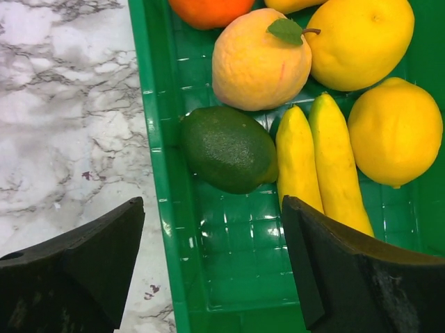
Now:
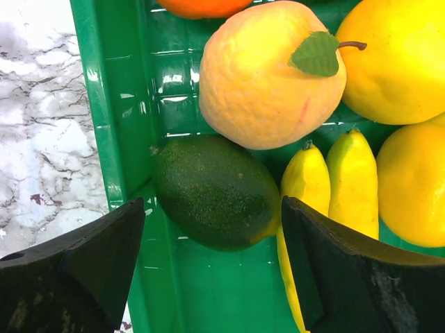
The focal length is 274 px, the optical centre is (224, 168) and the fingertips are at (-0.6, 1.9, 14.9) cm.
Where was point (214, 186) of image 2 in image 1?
[225, 132]
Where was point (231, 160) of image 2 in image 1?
[237, 116]
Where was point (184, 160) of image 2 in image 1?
[204, 117]
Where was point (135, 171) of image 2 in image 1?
[169, 135]
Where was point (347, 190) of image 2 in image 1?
[325, 139]
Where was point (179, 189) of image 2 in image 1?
[201, 136]
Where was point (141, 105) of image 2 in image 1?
[170, 91]
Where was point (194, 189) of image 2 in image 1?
[211, 135]
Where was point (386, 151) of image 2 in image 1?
[352, 113]
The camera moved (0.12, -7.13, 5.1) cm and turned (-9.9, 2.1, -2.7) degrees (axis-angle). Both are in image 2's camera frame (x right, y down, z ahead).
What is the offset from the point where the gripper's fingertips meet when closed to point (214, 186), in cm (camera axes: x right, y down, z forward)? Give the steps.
In image 1: (225, 132)
Lens distortion: small
Corrected for the turn = (225, 132) rotated by (9.9, -2.1, 2.7) degrees = (218, 82)
Parallax in y = 82 - 186 = -104 px
Pixels from centre = 82 - 168 = -86 px
Depth = (focal length * move down - pixels from centre * move ahead) / parallax = (274 * (-7.13) - (-86) * 5.1) / (-104) = (-1953.62 - (-438.6)) / (-104) = -1515.02 / (-104) = 14.6 cm
Right of the camera = (x - centre x) * depth / focal length = (214 - 224) * 14.6 / 274 = -0.5 cm
Down from the camera = (y - centre y) * depth / focal length = (186 - 168) * 14.6 / 274 = 1.0 cm
Offset = (right, down, depth) - fingertips = (-0.5, 1.0, 14.6) - (-0.6, 1.9, 14.9) = (0.1, -0.9, -0.3) cm
Would the fingertips close on that exact spot? yes
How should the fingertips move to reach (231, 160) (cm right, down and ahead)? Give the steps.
In image 1: (237, 116)
Lens distortion: small
Corrected for the turn = (237, 116) rotated by (9.9, -2.1, 2.7) degrees = (231, 65)
Parallax in y = 65 - 160 = -95 px
Pixels from centre = 65 - 168 = -103 px
Depth = (focal length * move down - pixels from centre * move ahead) / parallax = (274 * (-7.13) - (-103) * 5.1) / (-95) = (-1953.62 - (-525.3)) / (-95) = -1428.32 / (-95) = 15.0 cm
Right of the camera = (x - centre x) * depth / focal length = (231 - 224) * 15.0 / 274 = 0.4 cm
Down from the camera = (y - centre y) * depth / focal length = (160 - 168) * 15.0 / 274 = -0.4 cm
Offset = (right, down, depth) - fingertips = (0.4, -0.4, 15.0) - (-0.6, 1.9, 14.9) = (1.0, -2.3, 0.1) cm
Would the fingertips close on that exact spot? no
